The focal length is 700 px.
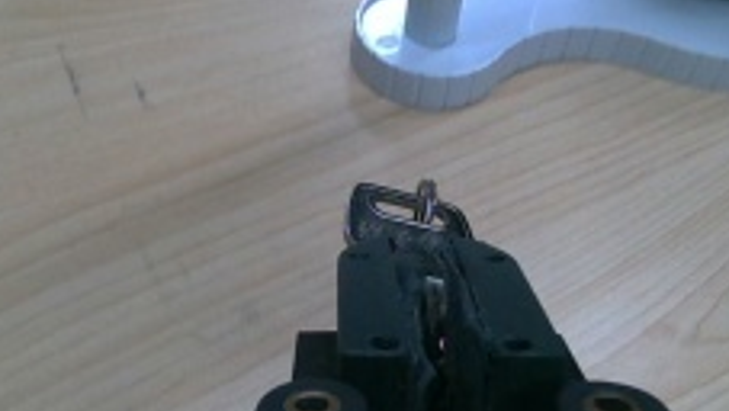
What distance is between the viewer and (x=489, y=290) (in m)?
0.093

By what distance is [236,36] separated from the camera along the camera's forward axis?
277mm

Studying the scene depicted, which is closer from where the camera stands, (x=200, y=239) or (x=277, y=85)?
(x=200, y=239)

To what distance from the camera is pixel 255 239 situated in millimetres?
220

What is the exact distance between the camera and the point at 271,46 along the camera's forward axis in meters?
0.276

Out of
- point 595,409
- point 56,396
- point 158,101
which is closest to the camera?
point 595,409

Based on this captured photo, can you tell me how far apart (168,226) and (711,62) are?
0.210m

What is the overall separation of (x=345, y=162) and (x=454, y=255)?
0.137 meters

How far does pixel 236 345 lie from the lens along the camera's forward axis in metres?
0.197

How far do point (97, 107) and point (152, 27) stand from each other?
0.046 metres

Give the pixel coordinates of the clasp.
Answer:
[399, 207]

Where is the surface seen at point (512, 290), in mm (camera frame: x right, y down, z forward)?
(20, 11, 93)

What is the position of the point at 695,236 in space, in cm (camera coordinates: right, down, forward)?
(11.0, 1.0, 23.4)

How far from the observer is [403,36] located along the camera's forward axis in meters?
0.264

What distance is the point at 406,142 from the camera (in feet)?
0.819

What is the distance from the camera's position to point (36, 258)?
0.209 m

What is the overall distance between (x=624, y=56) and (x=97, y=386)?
22.7 cm

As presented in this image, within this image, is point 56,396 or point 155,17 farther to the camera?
point 155,17
